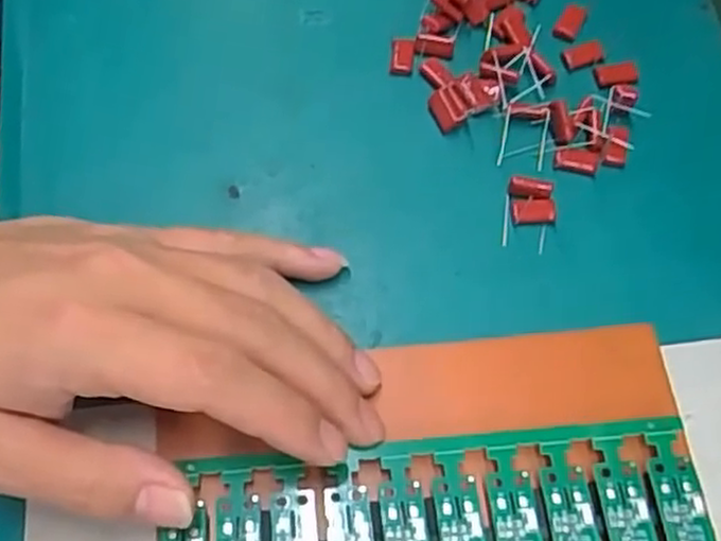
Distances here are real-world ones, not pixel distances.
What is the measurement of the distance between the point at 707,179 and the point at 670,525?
13.3 cm

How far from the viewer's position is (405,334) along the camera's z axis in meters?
0.280

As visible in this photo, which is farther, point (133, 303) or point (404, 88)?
point (404, 88)

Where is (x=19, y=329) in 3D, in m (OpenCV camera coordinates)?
(-0.096, 0.017, 0.218)

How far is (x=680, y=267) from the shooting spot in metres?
0.293

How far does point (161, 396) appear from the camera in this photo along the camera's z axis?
218mm

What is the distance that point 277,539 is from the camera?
242mm

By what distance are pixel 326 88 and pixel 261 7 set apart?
0.160ft

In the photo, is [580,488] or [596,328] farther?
[596,328]

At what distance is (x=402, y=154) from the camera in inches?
12.47

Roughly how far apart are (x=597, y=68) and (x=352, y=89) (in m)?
0.099

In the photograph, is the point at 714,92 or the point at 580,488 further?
the point at 714,92

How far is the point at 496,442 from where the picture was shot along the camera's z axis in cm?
25.8

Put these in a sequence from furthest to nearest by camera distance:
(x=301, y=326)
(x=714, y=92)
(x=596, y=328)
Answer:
1. (x=714, y=92)
2. (x=596, y=328)
3. (x=301, y=326)

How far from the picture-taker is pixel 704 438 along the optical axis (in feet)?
0.883

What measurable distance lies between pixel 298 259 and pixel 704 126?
0.169 m

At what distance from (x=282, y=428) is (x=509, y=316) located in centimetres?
9.9

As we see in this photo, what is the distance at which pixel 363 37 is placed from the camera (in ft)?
1.097

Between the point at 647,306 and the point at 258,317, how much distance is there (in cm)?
14.0

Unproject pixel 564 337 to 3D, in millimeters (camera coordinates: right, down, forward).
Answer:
(70, 23, 280)

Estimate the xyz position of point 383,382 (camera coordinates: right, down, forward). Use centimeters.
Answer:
(0.7, 3.7, 26.7)

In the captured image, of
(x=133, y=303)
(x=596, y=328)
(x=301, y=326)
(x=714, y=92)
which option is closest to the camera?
(x=133, y=303)

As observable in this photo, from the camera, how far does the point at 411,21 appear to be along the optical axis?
0.328 meters
